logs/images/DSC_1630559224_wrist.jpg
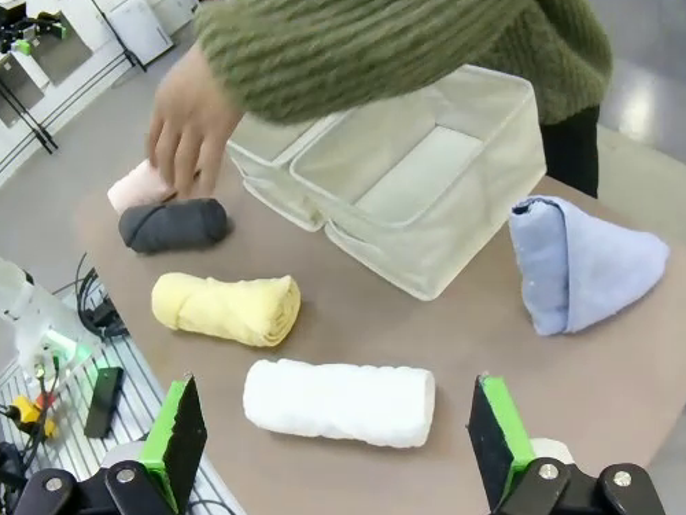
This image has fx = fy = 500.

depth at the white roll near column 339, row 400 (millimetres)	495
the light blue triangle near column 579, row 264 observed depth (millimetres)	445
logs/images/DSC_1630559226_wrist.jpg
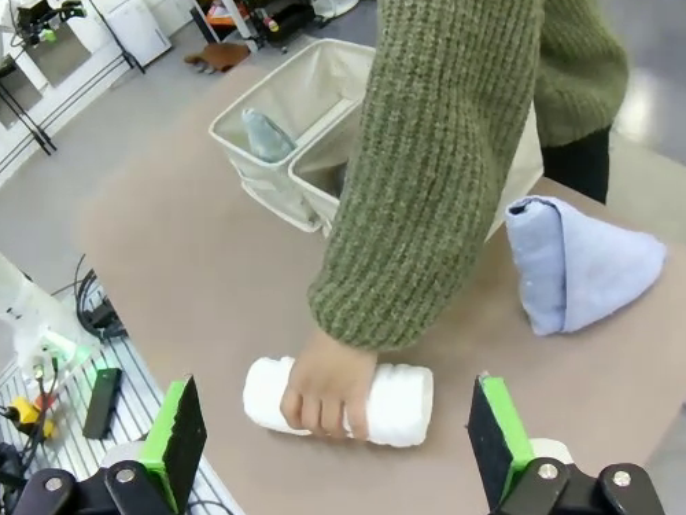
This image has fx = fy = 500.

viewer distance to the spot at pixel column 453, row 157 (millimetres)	359
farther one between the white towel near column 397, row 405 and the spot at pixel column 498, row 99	white towel near column 397, row 405
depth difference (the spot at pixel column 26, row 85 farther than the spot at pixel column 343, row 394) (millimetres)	2996
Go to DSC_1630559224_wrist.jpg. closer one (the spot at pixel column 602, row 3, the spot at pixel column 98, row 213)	spot at pixel column 98, row 213
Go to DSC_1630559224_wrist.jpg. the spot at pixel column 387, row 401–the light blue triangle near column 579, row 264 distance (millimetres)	230
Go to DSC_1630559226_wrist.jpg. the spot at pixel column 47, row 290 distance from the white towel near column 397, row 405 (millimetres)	2588
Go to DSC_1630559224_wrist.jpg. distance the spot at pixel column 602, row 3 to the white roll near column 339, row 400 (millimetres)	2898
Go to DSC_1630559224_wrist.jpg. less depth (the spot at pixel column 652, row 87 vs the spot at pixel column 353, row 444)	spot at pixel column 353, row 444
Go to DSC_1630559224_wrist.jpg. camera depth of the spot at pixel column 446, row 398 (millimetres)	537
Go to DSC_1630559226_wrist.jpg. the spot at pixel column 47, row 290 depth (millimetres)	2426
